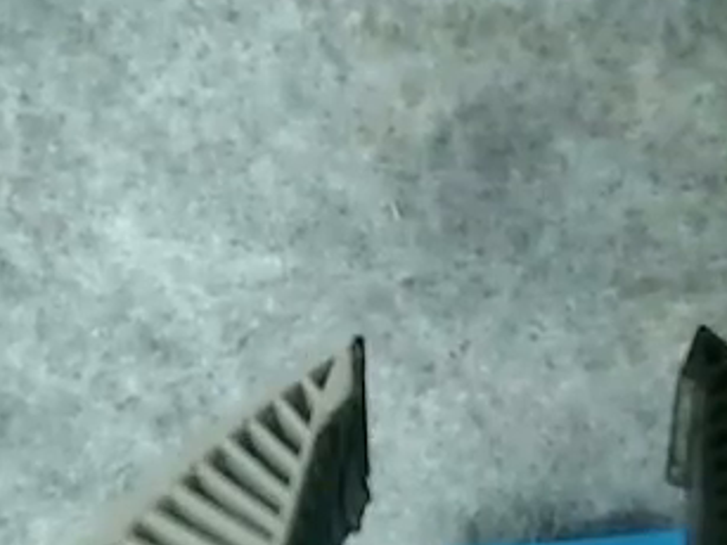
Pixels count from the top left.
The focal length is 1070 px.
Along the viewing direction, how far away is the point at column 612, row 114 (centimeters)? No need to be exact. 13
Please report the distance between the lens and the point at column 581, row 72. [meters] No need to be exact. 0.13
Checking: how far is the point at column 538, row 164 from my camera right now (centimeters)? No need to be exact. 14
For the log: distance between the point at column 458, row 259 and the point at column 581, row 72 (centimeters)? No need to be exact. 3
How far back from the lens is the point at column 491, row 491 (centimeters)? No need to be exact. 15
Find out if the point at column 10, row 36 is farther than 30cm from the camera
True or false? False.
